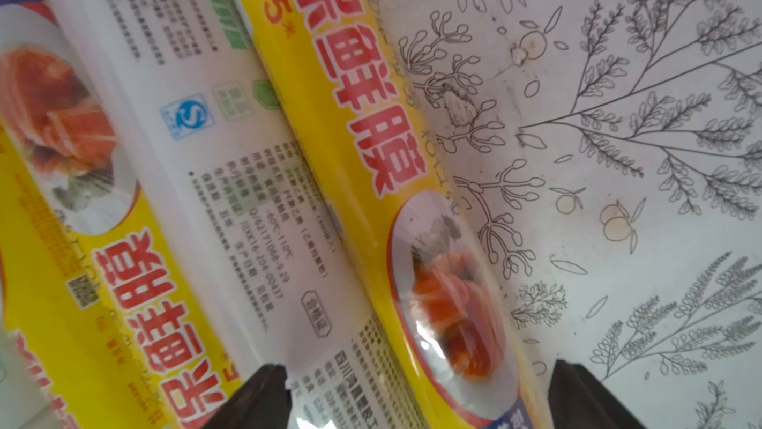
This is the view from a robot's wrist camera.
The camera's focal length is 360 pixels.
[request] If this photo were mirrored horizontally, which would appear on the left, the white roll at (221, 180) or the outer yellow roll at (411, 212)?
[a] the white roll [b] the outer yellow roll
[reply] b
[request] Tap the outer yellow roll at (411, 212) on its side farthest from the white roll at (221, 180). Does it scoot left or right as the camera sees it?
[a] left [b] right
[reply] a
